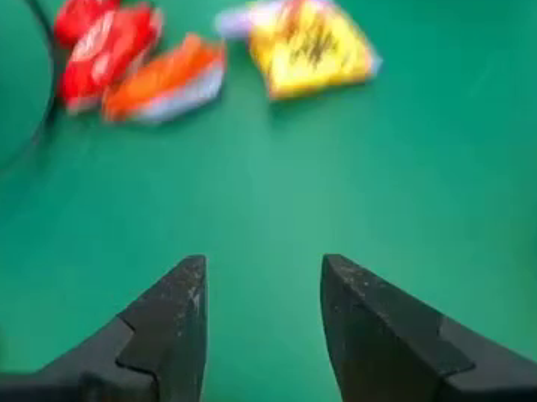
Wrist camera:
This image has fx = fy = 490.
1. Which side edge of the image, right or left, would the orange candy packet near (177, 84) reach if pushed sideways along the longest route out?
Right
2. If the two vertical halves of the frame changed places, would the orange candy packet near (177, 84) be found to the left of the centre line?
No
